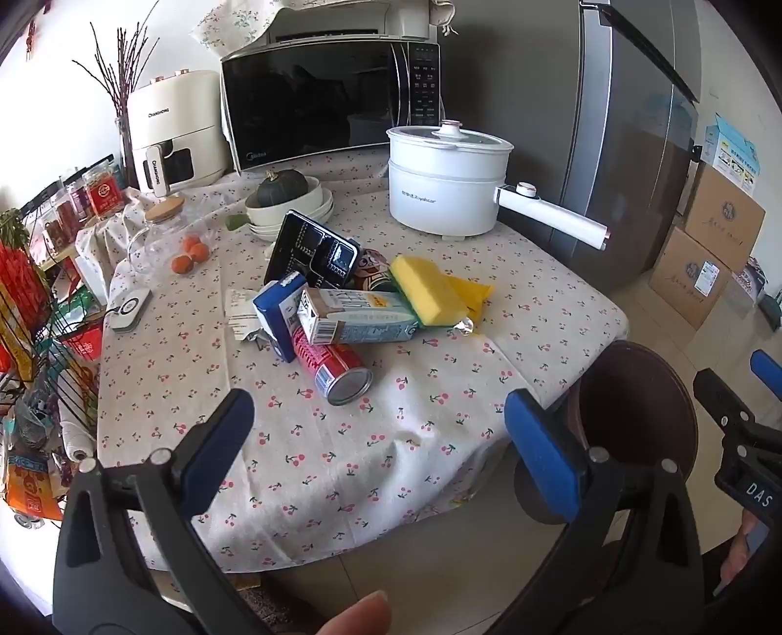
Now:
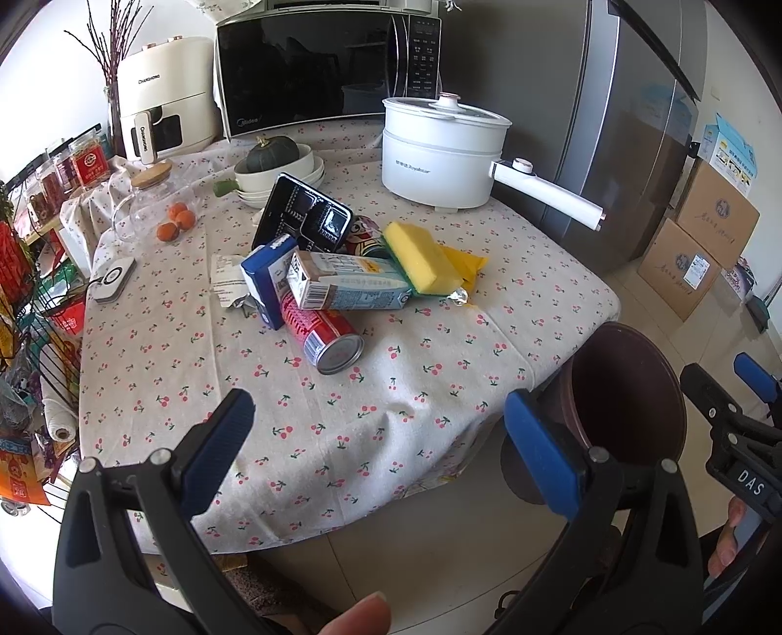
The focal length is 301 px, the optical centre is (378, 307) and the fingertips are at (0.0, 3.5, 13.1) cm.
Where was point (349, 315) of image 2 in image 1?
[358, 349]
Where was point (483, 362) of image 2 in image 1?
[488, 390]
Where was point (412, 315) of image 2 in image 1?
[420, 346]
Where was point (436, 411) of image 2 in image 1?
[442, 439]
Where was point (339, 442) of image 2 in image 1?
[348, 469]
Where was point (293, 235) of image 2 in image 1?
[303, 271]
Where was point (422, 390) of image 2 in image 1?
[428, 419]
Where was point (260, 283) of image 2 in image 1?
[271, 319]
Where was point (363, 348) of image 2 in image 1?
[372, 379]
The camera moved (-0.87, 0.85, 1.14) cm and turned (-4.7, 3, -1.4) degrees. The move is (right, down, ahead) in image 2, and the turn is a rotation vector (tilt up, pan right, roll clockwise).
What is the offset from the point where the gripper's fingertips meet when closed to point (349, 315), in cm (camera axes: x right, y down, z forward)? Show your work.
Match in image 1: (358, 349)
Lens distortion: small
With the camera's turn undone = (358, 349) rotated by (4.7, -3, 1.4) degrees = (342, 324)
Disparity in y = 324 − 315 = 9 px, too small to triangulate
Depth ≈ 32.5 cm
Right of the camera = (x − centre x) × depth ÷ focal length = (349 − 378) × 32.5 ÷ 301 = -3.1 cm
Down from the camera = (y − centre y) × depth ÷ focal length = (315 − 307) × 32.5 ÷ 301 = 0.9 cm
Offset = (right, down, depth) − fingertips = (-3.1, 0.9, 32.5) − (0.0, 3.5, 13.1) = (-3.1, -2.6, 19.4) cm
Between the fingers? no
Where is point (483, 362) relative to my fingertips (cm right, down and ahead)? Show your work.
Match in image 1: (488, 390)
Lens distortion: too large to triangulate
Depth ≈ 27.9 cm
Right of the camera ≈ 10.3 cm
Down from the camera ≈ 5.3 cm
Offset = (right, down, depth) − fingertips = (10.3, 5.3, 27.9) − (0.0, 3.5, 13.1) = (10.3, 1.8, 14.8) cm
Between the fingers? no
